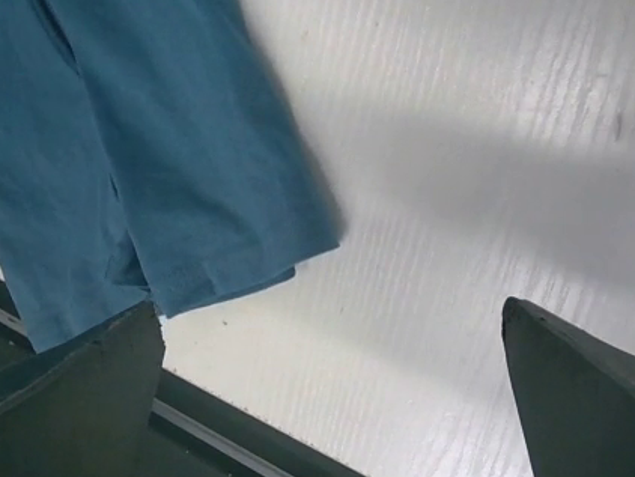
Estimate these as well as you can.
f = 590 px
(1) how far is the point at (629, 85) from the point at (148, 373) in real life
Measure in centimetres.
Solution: approx 16.1 cm
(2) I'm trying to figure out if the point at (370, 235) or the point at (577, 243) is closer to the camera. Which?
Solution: It's the point at (577, 243).
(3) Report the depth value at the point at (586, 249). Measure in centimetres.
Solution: 19.4 cm from the camera.
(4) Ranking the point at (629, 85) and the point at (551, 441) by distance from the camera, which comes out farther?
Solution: The farther one is the point at (629, 85).
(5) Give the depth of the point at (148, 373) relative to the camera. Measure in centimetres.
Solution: Roughly 13.9 cm from the viewpoint.
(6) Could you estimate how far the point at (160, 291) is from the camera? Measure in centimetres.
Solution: About 26.5 cm from the camera.
